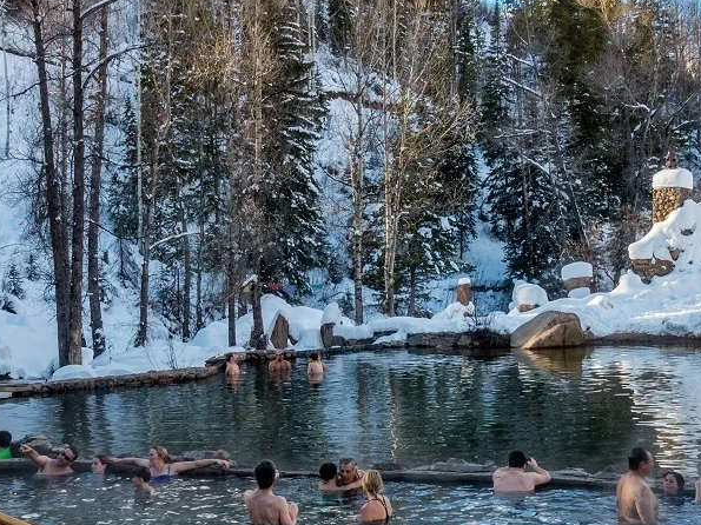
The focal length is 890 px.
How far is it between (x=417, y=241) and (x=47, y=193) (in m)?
17.6

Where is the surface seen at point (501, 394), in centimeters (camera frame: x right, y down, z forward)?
(284, 249, 1682)

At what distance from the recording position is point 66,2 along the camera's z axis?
69.4 ft

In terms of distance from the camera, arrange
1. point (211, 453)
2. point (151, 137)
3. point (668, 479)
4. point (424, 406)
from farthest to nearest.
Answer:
point (151, 137)
point (424, 406)
point (211, 453)
point (668, 479)

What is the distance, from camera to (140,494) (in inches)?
392

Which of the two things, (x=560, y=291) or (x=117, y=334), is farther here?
(x=560, y=291)

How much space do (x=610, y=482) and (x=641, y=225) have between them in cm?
2715

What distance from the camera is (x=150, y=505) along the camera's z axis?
376 inches

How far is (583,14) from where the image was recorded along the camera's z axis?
45.5 m

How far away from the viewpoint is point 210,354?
23124mm

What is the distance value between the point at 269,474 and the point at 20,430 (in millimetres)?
7343

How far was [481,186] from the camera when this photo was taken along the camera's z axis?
4217cm

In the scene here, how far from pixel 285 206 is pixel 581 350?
12.9 meters

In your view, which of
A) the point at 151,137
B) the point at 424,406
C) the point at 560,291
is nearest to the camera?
the point at 424,406

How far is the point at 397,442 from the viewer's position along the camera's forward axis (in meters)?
12.6

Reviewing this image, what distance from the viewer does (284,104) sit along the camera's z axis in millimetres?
32616

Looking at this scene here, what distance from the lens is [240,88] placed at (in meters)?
25.8

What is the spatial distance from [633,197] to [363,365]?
2254 cm

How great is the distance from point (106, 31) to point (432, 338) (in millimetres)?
12681

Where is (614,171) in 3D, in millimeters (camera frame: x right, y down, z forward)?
(12262, -4256, 41501)

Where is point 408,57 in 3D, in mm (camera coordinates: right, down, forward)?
(1984, -7090, 30599)

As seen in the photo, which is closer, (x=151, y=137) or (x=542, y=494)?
(x=542, y=494)

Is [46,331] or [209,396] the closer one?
[209,396]
